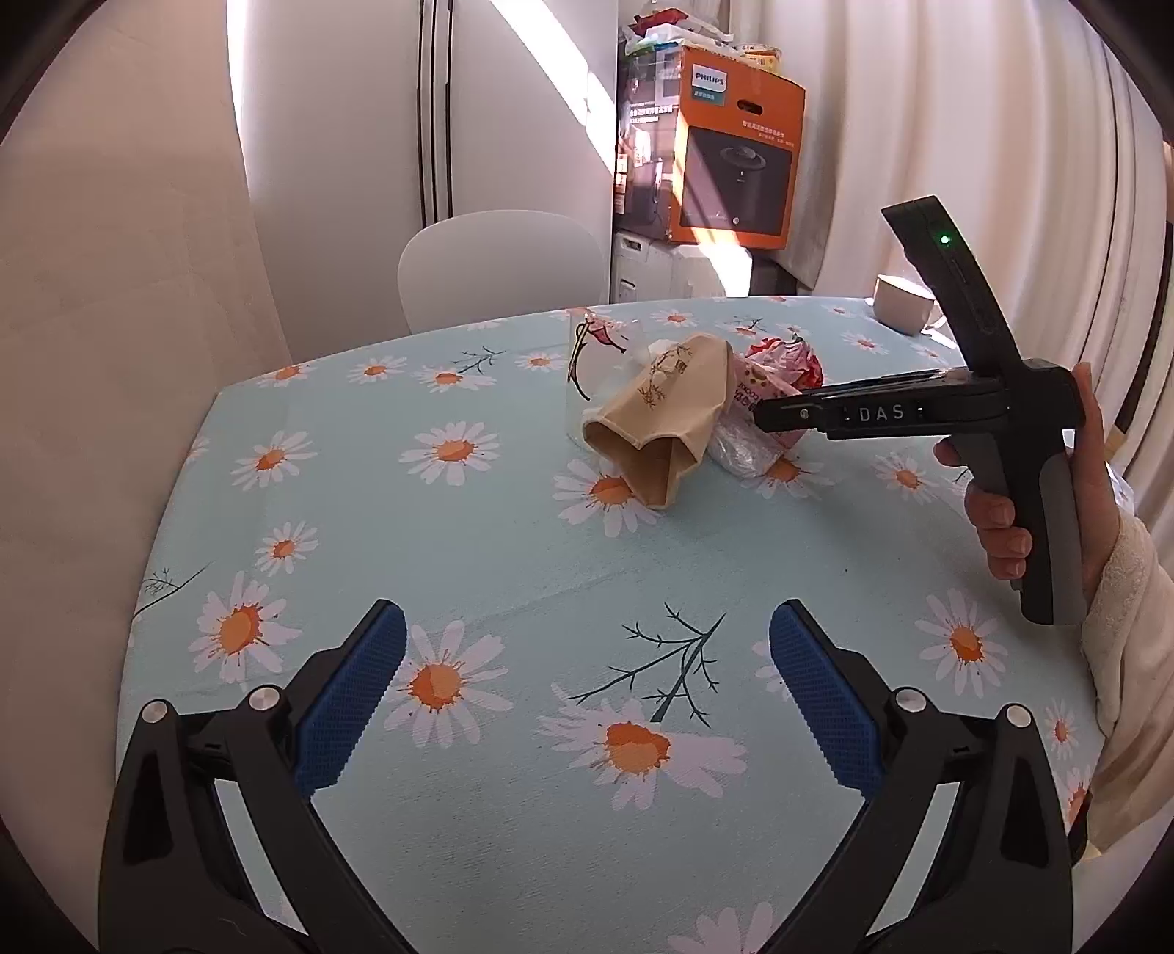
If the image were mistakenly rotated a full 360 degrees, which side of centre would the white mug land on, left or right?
Right
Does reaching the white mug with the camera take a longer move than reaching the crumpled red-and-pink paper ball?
Yes
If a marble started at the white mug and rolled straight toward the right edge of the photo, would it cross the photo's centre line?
No
